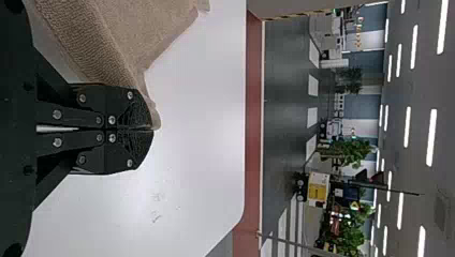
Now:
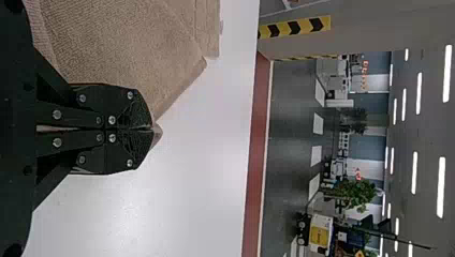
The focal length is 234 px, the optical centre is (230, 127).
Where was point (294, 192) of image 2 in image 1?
[292, 154]
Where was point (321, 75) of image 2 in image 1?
[314, 35]
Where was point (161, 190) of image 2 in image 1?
[171, 117]
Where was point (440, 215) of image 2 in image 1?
[429, 164]
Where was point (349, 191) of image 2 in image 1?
[344, 149]
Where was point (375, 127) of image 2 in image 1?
[370, 86]
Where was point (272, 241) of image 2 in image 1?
[272, 198]
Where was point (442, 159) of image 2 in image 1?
[434, 111]
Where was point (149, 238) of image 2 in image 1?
[165, 157]
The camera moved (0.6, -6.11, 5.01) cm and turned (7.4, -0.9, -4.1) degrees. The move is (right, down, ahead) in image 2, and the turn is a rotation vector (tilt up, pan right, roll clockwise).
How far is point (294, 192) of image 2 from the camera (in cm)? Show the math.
Match in image 1: (292, 154)
Lens distortion: small
Corrected for the turn = (292, 154) rotated by (-7.4, 0.9, 4.1) degrees = (294, 190)
Disparity in y = 190 − 192 = -2 px, too small to triangulate
Estimated depth ≈ 473.1 cm
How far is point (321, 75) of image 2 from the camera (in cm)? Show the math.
Match in image 1: (314, 35)
Lens distortion: small
Corrected for the turn = (314, 35) rotated by (-7.4, 0.9, 4.1) degrees = (320, 74)
Disparity in x = 320 − 321 = -1 px, too small to triangulate
Estimated depth ≈ 661.1 cm
